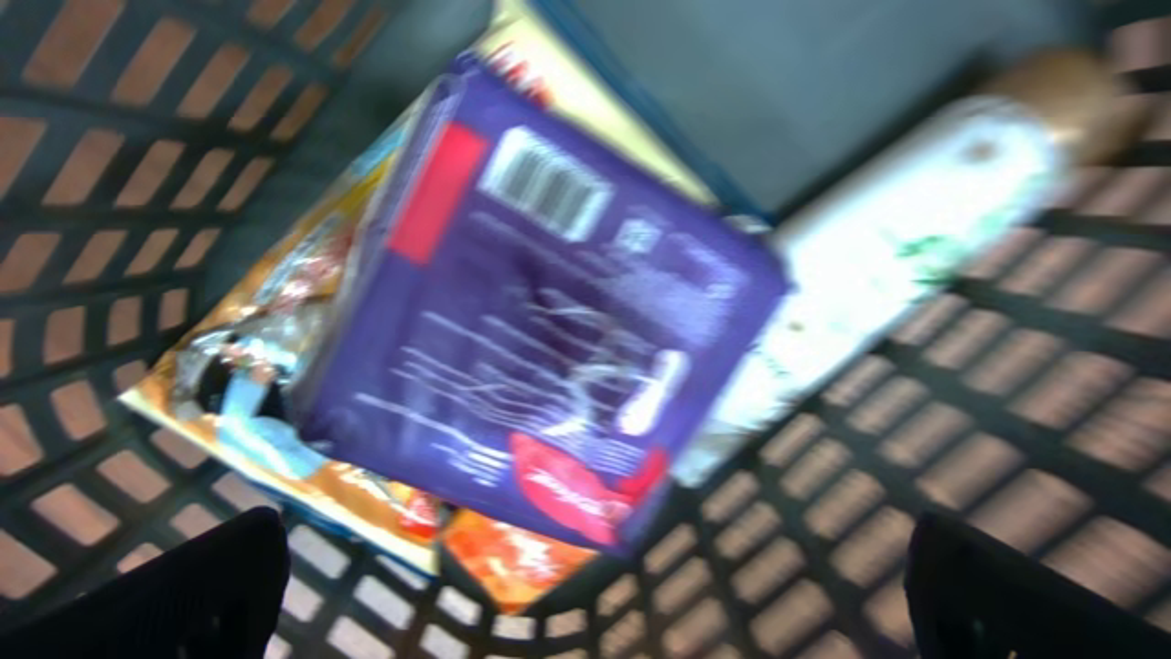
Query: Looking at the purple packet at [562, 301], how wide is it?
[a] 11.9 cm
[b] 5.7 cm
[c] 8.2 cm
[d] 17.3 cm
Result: [a]
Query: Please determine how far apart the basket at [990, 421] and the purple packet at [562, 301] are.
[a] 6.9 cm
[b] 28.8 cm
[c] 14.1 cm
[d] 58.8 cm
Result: [c]
